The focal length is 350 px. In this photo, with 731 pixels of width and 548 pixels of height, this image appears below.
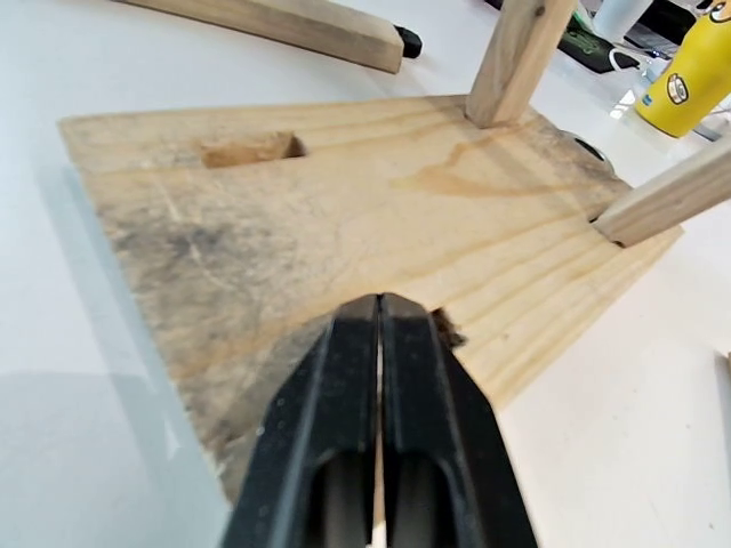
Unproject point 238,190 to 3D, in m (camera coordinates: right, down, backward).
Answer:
(-0.043, -0.033, -0.112)

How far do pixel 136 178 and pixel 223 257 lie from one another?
0.126 feet

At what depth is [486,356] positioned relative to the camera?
106mm

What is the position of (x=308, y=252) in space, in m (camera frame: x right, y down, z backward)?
(-0.019, -0.012, -0.106)

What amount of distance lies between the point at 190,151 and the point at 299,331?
0.246 feet

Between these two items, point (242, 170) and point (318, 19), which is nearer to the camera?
point (242, 170)

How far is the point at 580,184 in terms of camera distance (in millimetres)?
188

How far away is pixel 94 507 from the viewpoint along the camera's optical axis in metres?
0.077

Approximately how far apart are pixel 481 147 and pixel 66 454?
19.6cm

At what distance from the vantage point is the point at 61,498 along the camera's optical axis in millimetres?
76

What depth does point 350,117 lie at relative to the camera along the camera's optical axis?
0.160m

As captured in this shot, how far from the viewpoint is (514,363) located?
10.9 centimetres

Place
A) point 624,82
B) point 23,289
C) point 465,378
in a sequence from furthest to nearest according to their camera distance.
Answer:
1. point 624,82
2. point 23,289
3. point 465,378

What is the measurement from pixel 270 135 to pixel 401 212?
5.9cm

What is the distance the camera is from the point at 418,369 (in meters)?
0.066

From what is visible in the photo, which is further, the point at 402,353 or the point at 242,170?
the point at 242,170

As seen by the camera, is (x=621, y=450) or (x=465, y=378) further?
(x=621, y=450)

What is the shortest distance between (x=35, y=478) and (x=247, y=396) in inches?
2.00

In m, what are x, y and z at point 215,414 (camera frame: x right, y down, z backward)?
(-0.035, 0.027, -0.077)

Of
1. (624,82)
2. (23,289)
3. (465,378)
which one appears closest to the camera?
(465,378)

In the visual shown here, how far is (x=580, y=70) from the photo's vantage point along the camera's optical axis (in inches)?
18.13

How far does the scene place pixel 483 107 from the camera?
0.186 m
